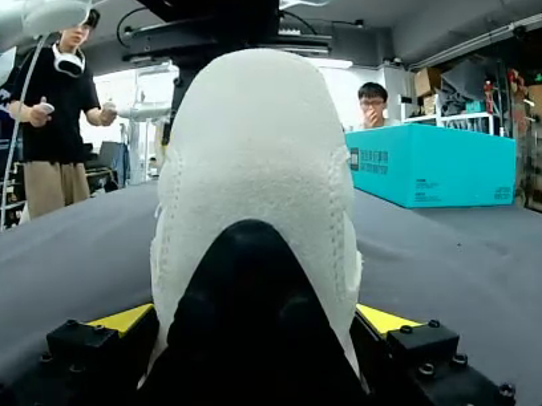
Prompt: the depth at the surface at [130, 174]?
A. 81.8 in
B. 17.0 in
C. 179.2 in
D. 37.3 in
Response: A. 81.8 in

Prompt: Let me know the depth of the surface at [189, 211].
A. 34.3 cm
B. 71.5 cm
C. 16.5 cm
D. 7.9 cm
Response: D. 7.9 cm

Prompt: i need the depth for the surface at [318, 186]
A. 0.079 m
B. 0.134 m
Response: A. 0.079 m

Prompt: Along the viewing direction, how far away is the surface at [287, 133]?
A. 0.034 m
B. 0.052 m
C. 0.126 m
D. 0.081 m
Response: D. 0.081 m

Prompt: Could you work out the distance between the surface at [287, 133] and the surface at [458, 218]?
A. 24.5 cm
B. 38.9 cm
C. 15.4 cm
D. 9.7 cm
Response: B. 38.9 cm

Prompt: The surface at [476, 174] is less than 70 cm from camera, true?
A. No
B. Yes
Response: B. Yes

